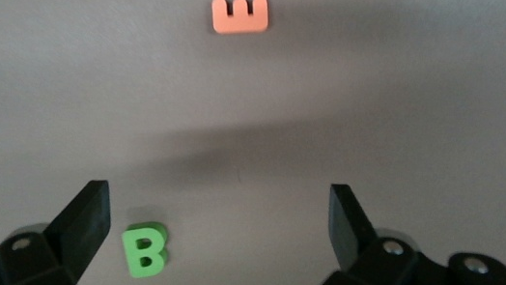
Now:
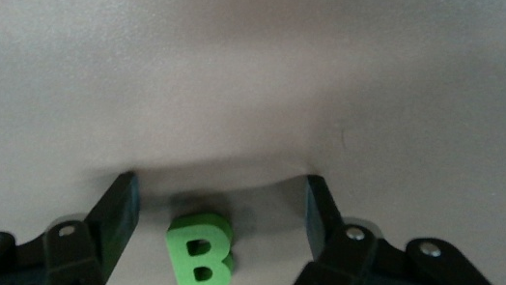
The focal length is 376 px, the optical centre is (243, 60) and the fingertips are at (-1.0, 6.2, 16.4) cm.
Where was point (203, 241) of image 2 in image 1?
[147, 239]
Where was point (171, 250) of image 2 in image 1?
[126, 245]
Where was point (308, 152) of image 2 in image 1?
[217, 183]
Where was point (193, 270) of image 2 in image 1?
[139, 259]
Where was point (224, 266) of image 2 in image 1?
[160, 256]
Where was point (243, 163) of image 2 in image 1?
[176, 189]
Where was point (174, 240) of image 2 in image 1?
[128, 238]
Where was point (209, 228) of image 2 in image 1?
[151, 230]
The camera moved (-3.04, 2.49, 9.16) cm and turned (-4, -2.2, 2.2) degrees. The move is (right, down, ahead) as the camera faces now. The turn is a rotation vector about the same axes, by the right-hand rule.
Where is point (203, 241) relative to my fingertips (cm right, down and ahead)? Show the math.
Same point in image 1: (147, 239)
Lens distortion: small
With the camera's turn undone = (147, 239) rotated by (4, 2.2, -2.2) degrees = (171, 210)
Parallax in x = 171 - 203 = -32 px
Pixels from centre = 171 - 243 = -72 px
Depth = (focal length × move right - pixels from centre × move ahead) / parallax = (376 × (-3.04) - (-72) × 9.16) / (-32) = (-1143.04 - (-659.52)) / (-32) = -483.52 / (-32) = 15.1 cm
Right of the camera = (x - centre x) × depth / focal length = (203 - 243) × 15.1 / 376 = -1.6 cm
Down from the camera = (y - centre y) × depth / focal length = (241 - 60) × 15.1 / 376 = 7.3 cm
From the fingertips = (right, down, depth) - fingertips = (-1.6, 7.3, 15.1) - (-1.0, 6.2, 16.4) = (-0.6, 1.1, -1.3) cm
Is that point where the fingertips would close? yes
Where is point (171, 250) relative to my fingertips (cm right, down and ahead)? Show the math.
Same point in image 1: (126, 245)
Lens distortion: small
With the camera's turn undone = (126, 245) rotated by (4, 2.2, -2.2) degrees = (151, 216)
Parallax in y = 216 - 250 = -34 px
Pixels from centre = 216 - 60 = 156 px
Depth = (focal length × move down - pixels from centre × move ahead) / parallax = (376 × 2.49 - 156 × 9.16) / (-34) = (936.24 - 1428.96) / (-34) = -492.72 / (-34) = 14.5 cm
Right of the camera = (x - centre x) × depth / focal length = (171 - 243) × 14.5 / 376 = -2.8 cm
Down from the camera = (y - centre y) × depth / focal length = (250 - 60) × 14.5 / 376 = 7.3 cm
From the fingertips = (right, down, depth) - fingertips = (-2.8, 7.3, 14.5) - (-1.0, 6.2, 16.4) = (-1.8, 1.1, -1.9) cm
Is that point where the fingertips would close? yes
